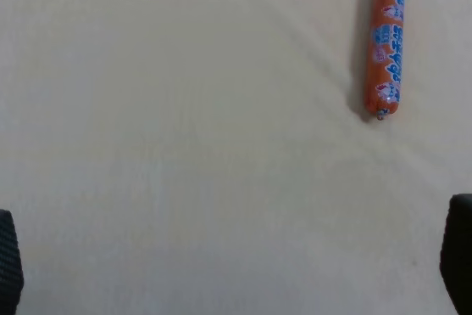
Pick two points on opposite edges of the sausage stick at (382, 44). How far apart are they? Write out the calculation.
Physical size ≈ 2.7 cm
Endpoints: (369, 44), (401, 46)
Size in pixels = √((401 - 369)² + (46 - 44)²) = 32 px
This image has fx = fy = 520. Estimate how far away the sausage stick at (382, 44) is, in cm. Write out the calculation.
Distance from the camera = focal length · physical size / size in pixels = 520 · 2.7 / 32 = 43.9 cm
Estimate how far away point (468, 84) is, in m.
0.447
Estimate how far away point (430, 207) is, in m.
0.385
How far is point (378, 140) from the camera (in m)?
0.414
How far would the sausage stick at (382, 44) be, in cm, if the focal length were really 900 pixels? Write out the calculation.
Distance from the camera = focal length · physical size / size in pixels = 900 · 2.7 / 32 = 75.9 cm
